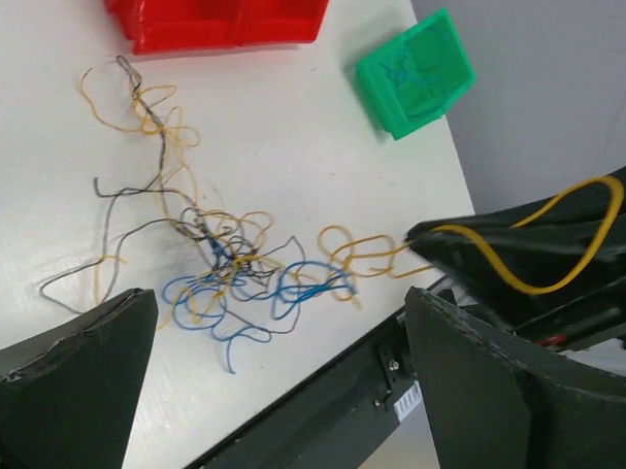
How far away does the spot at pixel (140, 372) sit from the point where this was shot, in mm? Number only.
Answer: 130
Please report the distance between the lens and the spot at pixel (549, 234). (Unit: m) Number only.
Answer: 0.218
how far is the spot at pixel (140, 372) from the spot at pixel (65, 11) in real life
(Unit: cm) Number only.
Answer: 38.4
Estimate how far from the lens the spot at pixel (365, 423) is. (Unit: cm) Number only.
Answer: 55.9
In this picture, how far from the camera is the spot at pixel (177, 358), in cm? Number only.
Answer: 41.0
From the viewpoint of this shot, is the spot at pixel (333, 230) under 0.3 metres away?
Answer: No
